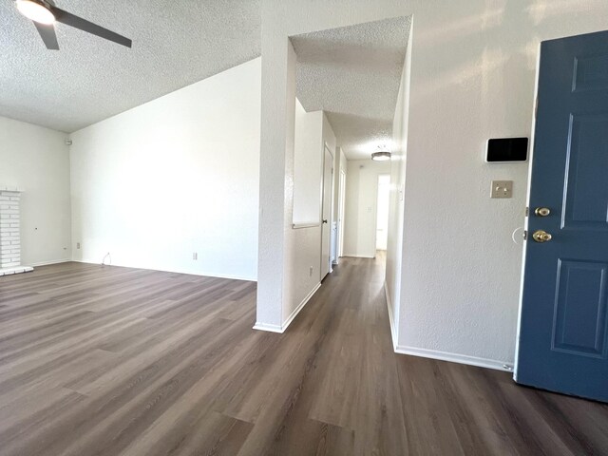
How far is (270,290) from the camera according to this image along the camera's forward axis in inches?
86.5

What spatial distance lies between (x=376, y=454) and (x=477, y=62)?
90.0 inches

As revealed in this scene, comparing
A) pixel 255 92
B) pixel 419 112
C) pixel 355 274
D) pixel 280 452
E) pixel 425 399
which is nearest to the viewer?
pixel 280 452

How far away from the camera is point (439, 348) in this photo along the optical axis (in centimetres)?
179

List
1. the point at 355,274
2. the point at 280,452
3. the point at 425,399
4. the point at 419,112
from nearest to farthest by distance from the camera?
1. the point at 280,452
2. the point at 425,399
3. the point at 419,112
4. the point at 355,274

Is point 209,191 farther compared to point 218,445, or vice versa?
point 209,191

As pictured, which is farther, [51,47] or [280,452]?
[51,47]

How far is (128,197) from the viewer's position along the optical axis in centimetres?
463

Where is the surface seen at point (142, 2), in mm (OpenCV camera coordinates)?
(-1591, -2230, 2473)

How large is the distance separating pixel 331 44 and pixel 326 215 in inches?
91.5

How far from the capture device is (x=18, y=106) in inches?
155

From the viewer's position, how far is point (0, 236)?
13.1ft

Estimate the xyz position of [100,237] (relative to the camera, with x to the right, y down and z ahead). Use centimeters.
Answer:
(-401, 20, 493)

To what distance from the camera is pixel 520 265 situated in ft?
5.32

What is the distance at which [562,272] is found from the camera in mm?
1413

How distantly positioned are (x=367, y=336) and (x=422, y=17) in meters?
2.45

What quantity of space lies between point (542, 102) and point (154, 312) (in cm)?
350

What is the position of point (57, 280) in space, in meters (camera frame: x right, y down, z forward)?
(-3.64, 0.78, 3.69)

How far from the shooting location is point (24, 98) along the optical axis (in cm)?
373

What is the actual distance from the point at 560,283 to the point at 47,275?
6173 millimetres

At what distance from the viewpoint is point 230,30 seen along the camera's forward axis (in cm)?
295

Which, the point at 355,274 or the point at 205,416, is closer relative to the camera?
the point at 205,416

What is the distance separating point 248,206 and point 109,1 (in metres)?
2.57
